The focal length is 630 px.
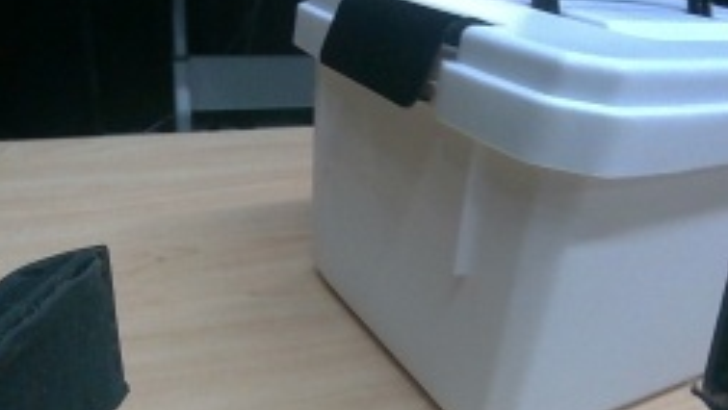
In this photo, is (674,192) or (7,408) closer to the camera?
(7,408)

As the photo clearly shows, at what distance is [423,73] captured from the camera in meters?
0.20

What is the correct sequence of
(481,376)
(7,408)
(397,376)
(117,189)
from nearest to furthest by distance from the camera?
(7,408) → (481,376) → (397,376) → (117,189)

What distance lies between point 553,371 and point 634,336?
0.04 m

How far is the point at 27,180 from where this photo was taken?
41.2cm

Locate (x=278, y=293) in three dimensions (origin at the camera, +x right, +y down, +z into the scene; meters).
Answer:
(-0.044, 0.045, 0.318)

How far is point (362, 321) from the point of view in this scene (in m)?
0.30

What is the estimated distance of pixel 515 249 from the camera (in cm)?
19.7

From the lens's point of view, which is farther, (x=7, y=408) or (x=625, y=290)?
(x=625, y=290)

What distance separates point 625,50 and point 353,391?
162 mm

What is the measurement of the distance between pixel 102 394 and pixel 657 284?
20.1cm

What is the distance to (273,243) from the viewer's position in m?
0.36

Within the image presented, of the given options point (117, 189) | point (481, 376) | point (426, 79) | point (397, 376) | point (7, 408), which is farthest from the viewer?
point (117, 189)

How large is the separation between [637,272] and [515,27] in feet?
0.31

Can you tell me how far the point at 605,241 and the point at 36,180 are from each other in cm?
36.5

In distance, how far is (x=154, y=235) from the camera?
36.1 cm

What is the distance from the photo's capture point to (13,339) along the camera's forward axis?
0.212ft

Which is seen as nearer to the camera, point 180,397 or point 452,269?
point 452,269

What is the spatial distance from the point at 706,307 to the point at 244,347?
0.641 ft

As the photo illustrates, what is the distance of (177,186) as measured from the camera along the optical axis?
16.88 inches

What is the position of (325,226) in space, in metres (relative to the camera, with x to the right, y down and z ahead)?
(-0.020, 0.011, 0.313)

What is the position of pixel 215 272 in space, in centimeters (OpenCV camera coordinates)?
(-7.9, 3.6, 33.0)

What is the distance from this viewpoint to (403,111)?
23.3cm
